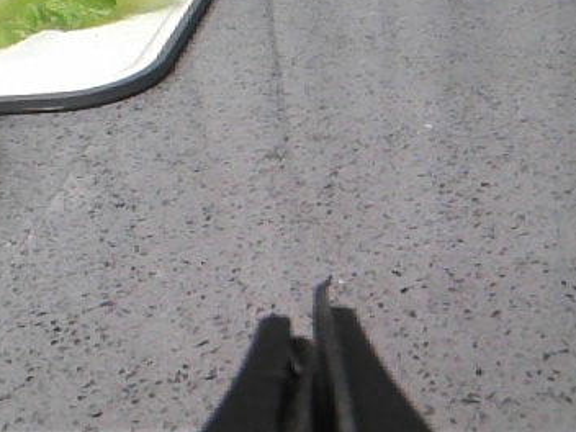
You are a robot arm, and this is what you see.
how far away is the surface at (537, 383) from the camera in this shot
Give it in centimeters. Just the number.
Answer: 21.0
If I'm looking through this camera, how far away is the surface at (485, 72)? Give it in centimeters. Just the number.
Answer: 37.4
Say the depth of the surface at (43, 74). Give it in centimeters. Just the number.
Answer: 41.4
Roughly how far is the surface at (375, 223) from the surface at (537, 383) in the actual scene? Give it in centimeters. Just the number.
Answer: 8.6
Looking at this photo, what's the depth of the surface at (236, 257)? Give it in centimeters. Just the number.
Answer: 27.0
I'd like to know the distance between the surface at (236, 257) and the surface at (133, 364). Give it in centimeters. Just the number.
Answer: 5.4
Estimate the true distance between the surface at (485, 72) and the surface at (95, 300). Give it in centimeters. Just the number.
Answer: 21.3
